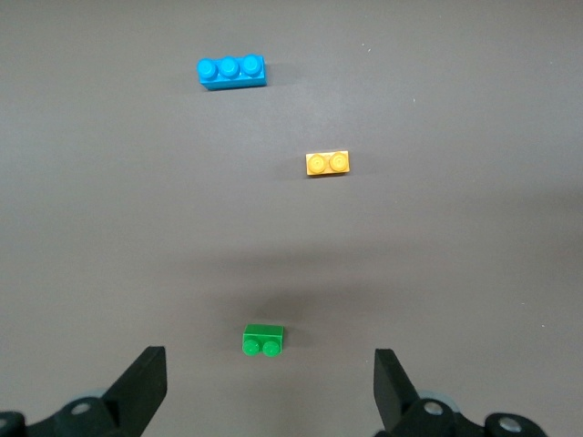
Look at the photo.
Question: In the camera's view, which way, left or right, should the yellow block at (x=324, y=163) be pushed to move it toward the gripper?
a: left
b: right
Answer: a: left

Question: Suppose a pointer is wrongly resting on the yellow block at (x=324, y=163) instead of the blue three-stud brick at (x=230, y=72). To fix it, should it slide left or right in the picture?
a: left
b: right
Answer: a: left

